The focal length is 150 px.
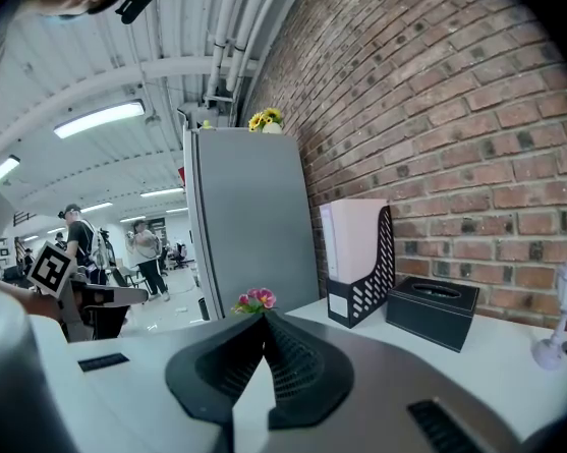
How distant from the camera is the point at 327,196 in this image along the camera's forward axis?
0.74 metres

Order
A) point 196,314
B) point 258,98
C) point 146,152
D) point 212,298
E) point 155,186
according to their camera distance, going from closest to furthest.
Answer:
point 212,298
point 258,98
point 196,314
point 146,152
point 155,186

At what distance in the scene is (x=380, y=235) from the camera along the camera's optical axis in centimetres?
42.0

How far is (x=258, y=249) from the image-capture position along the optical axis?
2.069ft

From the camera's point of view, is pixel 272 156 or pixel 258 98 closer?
pixel 272 156

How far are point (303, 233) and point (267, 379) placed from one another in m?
0.59

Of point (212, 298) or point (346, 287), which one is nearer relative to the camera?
point (346, 287)

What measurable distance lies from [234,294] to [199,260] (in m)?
0.20

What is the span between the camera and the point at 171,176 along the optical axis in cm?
330.7

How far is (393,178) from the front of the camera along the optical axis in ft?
1.45

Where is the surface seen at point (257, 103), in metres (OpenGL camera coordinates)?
(-0.238, 1.244, -1.312)

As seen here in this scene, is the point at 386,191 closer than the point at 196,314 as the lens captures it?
Yes

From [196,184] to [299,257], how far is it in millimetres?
550

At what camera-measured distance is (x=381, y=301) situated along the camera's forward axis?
1.357 feet

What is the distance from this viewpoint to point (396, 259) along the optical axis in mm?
460

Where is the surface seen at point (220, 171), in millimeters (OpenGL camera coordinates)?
(-256, 230, -585)

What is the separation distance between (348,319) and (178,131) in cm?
324.4

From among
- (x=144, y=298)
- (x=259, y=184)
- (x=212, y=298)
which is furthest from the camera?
(x=259, y=184)

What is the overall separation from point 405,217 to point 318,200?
0.44 m

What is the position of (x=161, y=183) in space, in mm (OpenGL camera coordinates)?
(-3125, 1170, -3218)

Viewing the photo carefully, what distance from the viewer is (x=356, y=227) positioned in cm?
37.4

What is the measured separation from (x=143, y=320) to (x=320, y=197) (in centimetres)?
285.2

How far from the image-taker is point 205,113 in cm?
153.7
